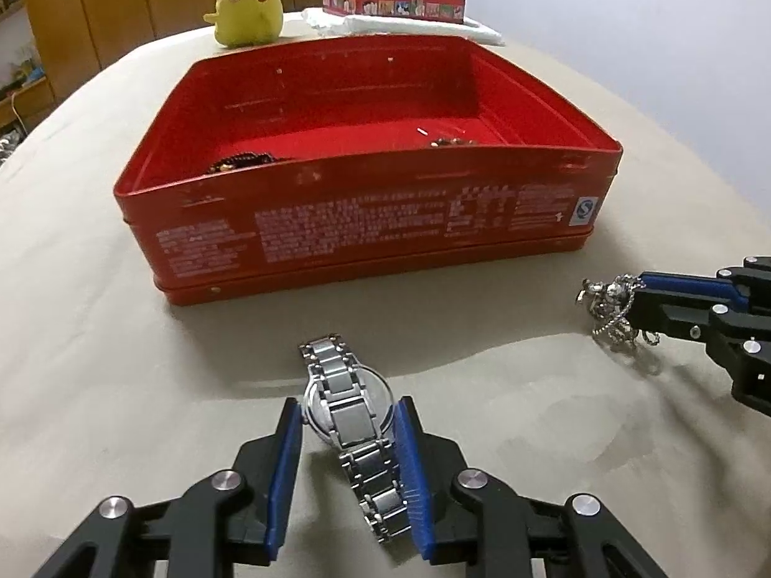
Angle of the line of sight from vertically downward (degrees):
42°
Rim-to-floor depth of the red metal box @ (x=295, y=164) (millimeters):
63 millimeters
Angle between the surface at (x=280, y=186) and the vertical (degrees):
2°
